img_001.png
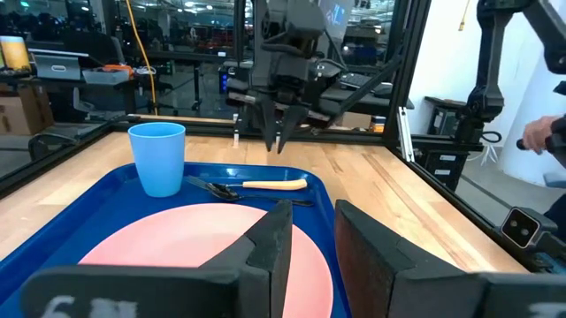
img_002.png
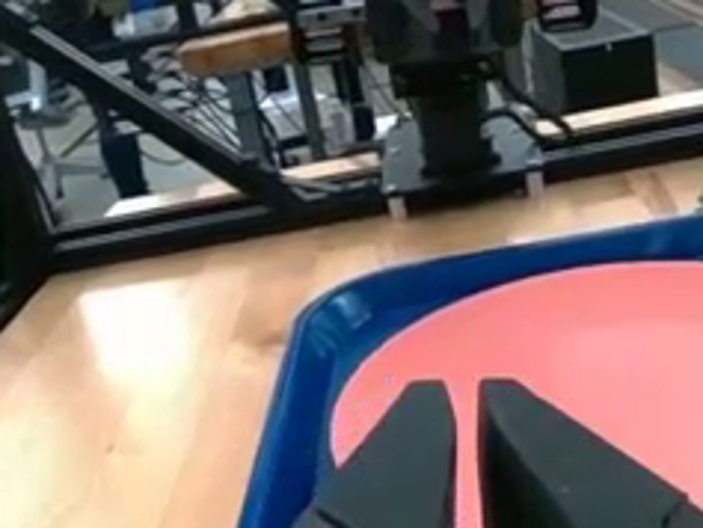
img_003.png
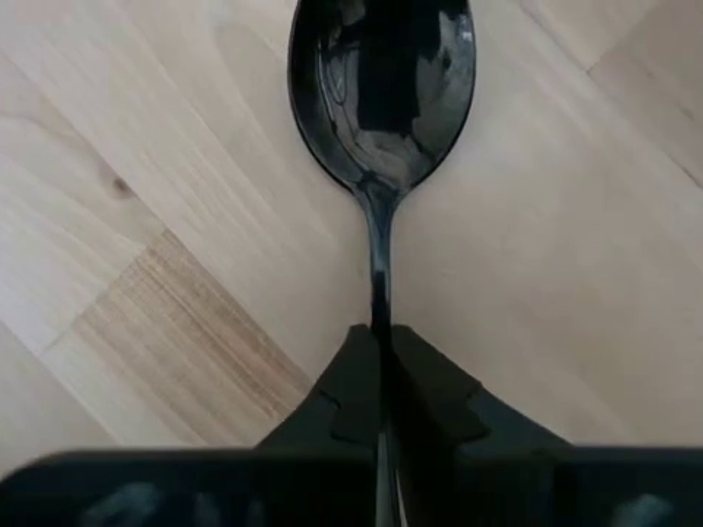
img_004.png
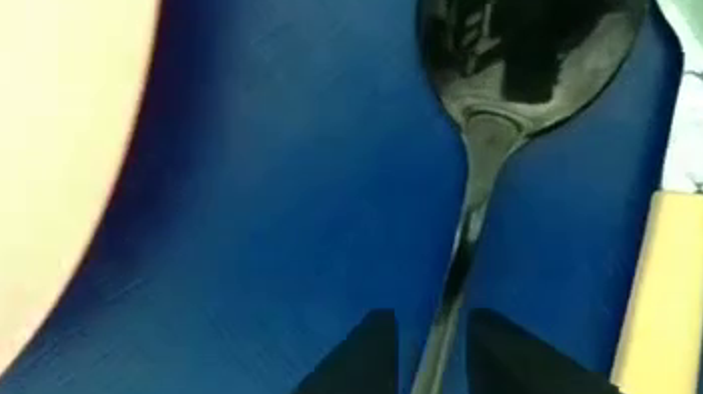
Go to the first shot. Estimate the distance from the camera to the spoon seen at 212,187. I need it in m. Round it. 0.5 meters
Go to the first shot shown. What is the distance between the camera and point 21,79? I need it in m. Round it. 1.7 meters
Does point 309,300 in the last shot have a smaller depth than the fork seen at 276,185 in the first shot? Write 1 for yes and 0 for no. 1
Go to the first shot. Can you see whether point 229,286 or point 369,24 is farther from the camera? point 369,24
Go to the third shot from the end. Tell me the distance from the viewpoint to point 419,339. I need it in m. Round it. 0.5 meters
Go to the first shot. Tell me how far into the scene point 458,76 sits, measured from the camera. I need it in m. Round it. 3.3 meters
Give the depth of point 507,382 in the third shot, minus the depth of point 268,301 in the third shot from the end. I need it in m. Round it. -0.5 meters
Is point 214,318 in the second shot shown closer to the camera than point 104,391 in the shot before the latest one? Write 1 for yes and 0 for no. 0
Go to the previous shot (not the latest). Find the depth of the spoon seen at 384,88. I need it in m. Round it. 0.1 meters
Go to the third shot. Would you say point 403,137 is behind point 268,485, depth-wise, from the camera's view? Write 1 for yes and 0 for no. 1
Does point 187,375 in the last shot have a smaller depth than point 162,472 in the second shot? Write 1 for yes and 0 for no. 1
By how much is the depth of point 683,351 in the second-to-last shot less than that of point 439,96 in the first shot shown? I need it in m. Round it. 3.3 meters
